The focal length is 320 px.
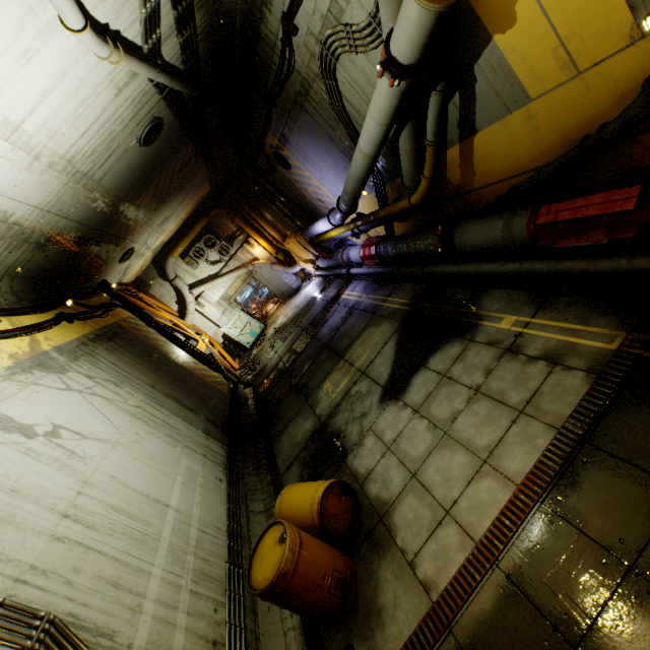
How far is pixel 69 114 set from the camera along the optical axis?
5363 millimetres

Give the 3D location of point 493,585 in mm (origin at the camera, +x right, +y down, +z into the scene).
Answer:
(1596, 2474, 3086)

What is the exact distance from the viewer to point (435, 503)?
407 centimetres

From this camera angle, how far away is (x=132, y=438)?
6.04 m

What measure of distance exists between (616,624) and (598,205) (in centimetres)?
424

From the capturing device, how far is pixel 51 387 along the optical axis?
5.70 m

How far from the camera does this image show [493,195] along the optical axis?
6.70m

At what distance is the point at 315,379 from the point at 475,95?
7.15m

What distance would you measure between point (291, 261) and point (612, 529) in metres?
18.0

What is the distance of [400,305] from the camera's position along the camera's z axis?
819 cm

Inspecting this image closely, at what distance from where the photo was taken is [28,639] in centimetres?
274

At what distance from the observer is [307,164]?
11227 mm

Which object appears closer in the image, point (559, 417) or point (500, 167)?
point (559, 417)

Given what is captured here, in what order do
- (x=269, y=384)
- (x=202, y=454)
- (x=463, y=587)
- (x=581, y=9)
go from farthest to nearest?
(x=269, y=384) > (x=202, y=454) > (x=581, y=9) > (x=463, y=587)

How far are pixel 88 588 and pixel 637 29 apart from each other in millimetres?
8209

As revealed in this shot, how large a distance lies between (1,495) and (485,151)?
8568mm

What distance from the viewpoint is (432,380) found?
5543 mm

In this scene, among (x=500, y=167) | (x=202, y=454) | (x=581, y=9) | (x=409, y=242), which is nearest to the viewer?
(x=581, y=9)

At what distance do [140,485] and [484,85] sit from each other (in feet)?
26.9

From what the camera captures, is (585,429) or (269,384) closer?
(585,429)

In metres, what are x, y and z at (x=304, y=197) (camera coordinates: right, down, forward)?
(-0.91, -5.55, 14.16)

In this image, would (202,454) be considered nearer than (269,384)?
Yes

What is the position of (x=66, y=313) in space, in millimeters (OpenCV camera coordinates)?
(-6648, -300, 8359)
